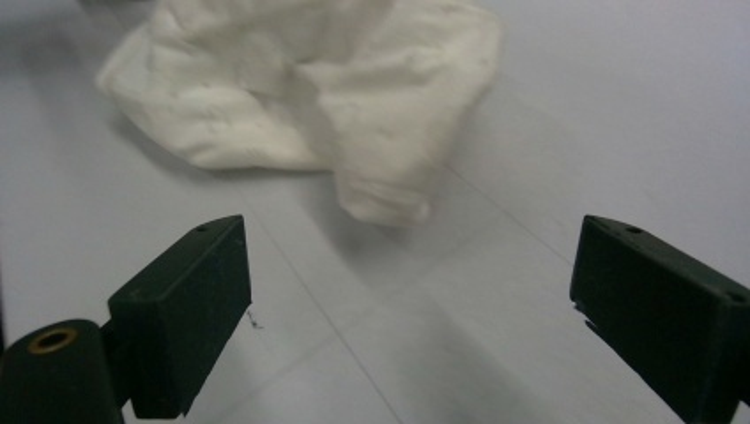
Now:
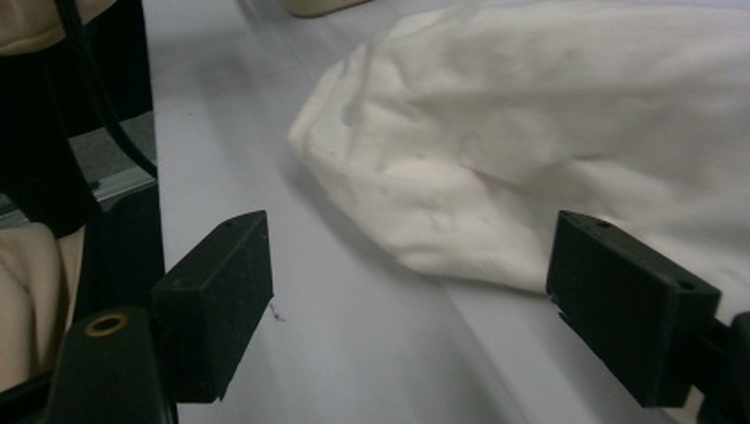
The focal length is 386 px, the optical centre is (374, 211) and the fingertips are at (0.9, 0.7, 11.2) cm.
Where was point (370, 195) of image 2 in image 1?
[162, 116]
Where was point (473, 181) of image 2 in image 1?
[248, 98]
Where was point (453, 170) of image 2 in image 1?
[233, 92]
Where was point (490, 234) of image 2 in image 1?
[262, 134]
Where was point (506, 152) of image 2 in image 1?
[261, 69]
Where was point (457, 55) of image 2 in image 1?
out of view
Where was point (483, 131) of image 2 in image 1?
[244, 56]
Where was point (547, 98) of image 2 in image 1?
[266, 19]
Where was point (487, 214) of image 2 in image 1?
[260, 121]
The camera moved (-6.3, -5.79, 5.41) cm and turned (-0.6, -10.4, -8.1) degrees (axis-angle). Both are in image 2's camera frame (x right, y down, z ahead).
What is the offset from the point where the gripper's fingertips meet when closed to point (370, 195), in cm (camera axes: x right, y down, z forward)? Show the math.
Same point in image 1: (162, 116)
Lens distortion: small
With the camera's turn undone = (162, 116) rotated by (0.6, 10.4, 8.1) degrees = (259, 97)
Shift in x = 259 - 370 = -111 px
Pixels from centre = 259 - 374 = -115 px
Depth = (focal length * move right - pixels from centre * move ahead) / shift = (386 * (-6.3) - (-115) * 5.41) / (-111) = (-2431.8 - (-622.15)) / (-111) = -1809.65 / (-111) = 16.3 cm
Right of the camera = (x - centre x) * depth / focal length = (370 - 374) * 16.3 / 386 = -0.2 cm
Down from the camera = (y - centre y) * depth / focal length = (195 - 211) * 16.3 / 386 = -0.7 cm
From the fingertips = (right, down, depth) - fingertips = (-0.2, -0.7, 16.3) - (0.9, 0.7, 11.2) = (-1.1, -1.4, 5.1) cm
Is that point where the fingertips would close? no
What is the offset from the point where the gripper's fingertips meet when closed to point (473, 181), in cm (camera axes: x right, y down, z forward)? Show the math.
Same point in image 1: (248, 98)
Lens distortion: small
With the camera's turn undone = (248, 98) rotated by (0.6, 10.4, 8.1) degrees = (338, 87)
Shift in x = 338 - 473 = -135 px
Pixels from centre = 338 - 374 = -36 px
Depth = (focal length * move right - pixels from centre * move ahead) / shift = (386 * (-6.3) - (-36) * 5.41) / (-135) = (-2431.8 - (-194.76)) / (-135) = -2237.04 / (-135) = 16.6 cm
Right of the camera = (x - centre x) * depth / focal length = (473 - 374) * 16.6 / 386 = 4.3 cm
Down from the camera = (y - centre y) * depth / focal length = (181 - 211) * 16.6 / 386 = -1.3 cm
From the fingertips = (right, down, depth) - fingertips = (4.3, -1.3, 16.6) - (0.9, 0.7, 11.2) = (3.4, -2.0, 5.4) cm
Is that point where the fingertips would close? no
